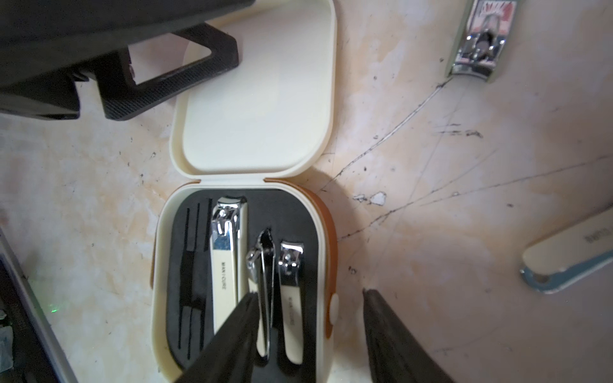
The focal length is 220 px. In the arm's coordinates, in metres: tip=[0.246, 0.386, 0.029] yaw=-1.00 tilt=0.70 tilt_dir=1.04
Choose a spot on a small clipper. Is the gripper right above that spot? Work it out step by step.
Small clipper: pixel (292, 298)
Where the gripper would land: (309, 309)
Gap right in the picture ≈ -0.007 m
Gap up in the picture ≈ 0.003 m
Picture right, in the arm's axes = (cos(yaw), sin(yaw)) = (cos(-1.00), sin(-1.00)) = (0.540, -0.841)
Picture up, in the arm's axes = (-sin(yaw), cos(yaw)) = (0.841, 0.540)
Move = gap right × picture right + gap up × picture up = -0.007 × (0.540, -0.841) + 0.003 × (0.841, 0.540) = (-0.001, 0.008) m
Target = tip + move = (0.246, 0.386) + (-0.001, 0.008) = (0.245, 0.394) m
Length of the move = √((-0.001)² + 0.008²) = 0.008 m
Lined up (within 0.02 m)? 0.008 < 0.02, so yes
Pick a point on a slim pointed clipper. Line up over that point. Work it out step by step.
Slim pointed clipper: pixel (265, 282)
Where the gripper would land: (309, 309)
Gap right in the picture ≈ -0.022 m
Gap up in the picture ≈ 0.009 m
Picture right, in the arm's axes = (cos(yaw), sin(yaw)) = (cos(-1.00), sin(-1.00)) = (0.540, -0.841)
Picture up, in the arm's axes = (-sin(yaw), cos(yaw)) = (0.841, 0.540)
Move = gap right × picture right + gap up × picture up = -0.022 × (0.540, -0.841) + 0.009 × (0.841, 0.540) = (-0.004, 0.023) m
Target = tip + move = (0.246, 0.386) + (-0.004, 0.023) = (0.242, 0.409) m
Length of the move = √((-0.004)² + 0.023²) = 0.023 m
Lined up to begin with (within 0.02 m)? 0.023 ≥ 0.02, so no
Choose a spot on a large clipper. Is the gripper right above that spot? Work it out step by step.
Large clipper: pixel (225, 265)
Where the gripper would land: (309, 309)
Gap right in the picture ≈ -0.042 m
Gap up in the picture ≈ 0.015 m
Picture right, in the arm's axes = (cos(yaw), sin(yaw)) = (cos(-1.00), sin(-1.00)) = (0.540, -0.841)
Picture up, in the arm's axes = (-sin(yaw), cos(yaw)) = (0.841, 0.540)
Move = gap right × picture right + gap up × picture up = -0.042 × (0.540, -0.841) + 0.015 × (0.841, 0.540) = (-0.010, 0.043) m
Target = tip + move = (0.246, 0.386) + (-0.010, 0.043) = (0.236, 0.429) m
Length of the move = √((-0.010)² + 0.043²) = 0.044 m
Lined up (within 0.02 m)? 0.044 ≥ 0.02, so no
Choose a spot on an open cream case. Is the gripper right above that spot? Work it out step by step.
Open cream case: pixel (162, 251)
Where the gripper would land: (309, 309)
Gap right in the picture ≈ -0.091 m
Gap up in the picture ≈ 0.019 m
Picture right, in the arm's axes = (cos(yaw), sin(yaw)) = (cos(-1.00), sin(-1.00)) = (0.540, -0.841)
Picture up, in the arm's axes = (-sin(yaw), cos(yaw)) = (0.841, 0.540)
Move = gap right × picture right + gap up × picture up = -0.091 × (0.540, -0.841) + 0.019 × (0.841, 0.540) = (-0.033, 0.087) m
Target = tip + move = (0.246, 0.386) + (-0.033, 0.087) = (0.213, 0.473) m
Length of the move = √((-0.033)² + 0.087²) = 0.093 m
Lined up (within 0.02 m)? 0.093 ≥ 0.02, so no
